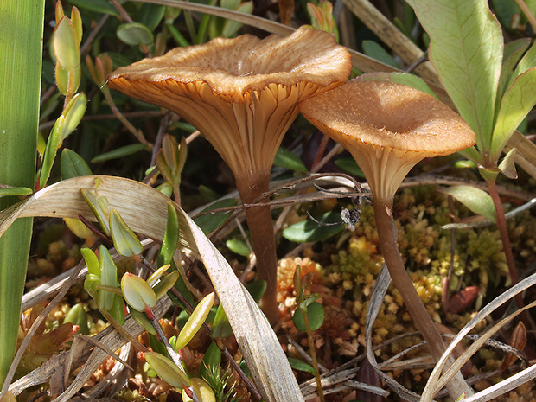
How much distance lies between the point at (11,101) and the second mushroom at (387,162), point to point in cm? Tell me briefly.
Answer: roughly 4.8 centimetres
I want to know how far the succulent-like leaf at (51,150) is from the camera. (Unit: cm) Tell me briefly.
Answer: Estimated at 9.5 centimetres.
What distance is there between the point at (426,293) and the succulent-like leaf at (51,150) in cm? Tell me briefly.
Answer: Best guess: 6.3 centimetres.
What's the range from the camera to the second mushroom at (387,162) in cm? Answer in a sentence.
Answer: That's 9.6 centimetres.
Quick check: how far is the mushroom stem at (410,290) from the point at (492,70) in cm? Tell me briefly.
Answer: Around 3.2 centimetres, point to point.
